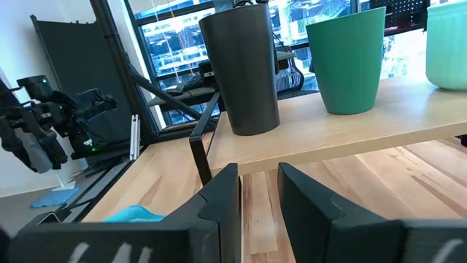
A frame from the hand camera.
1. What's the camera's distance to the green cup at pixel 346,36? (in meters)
The camera sees the green cup at pixel 346,36 at a depth of 0.23 m.
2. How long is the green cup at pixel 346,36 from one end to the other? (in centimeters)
Along its longest axis, the green cup at pixel 346,36 measures 10 cm.
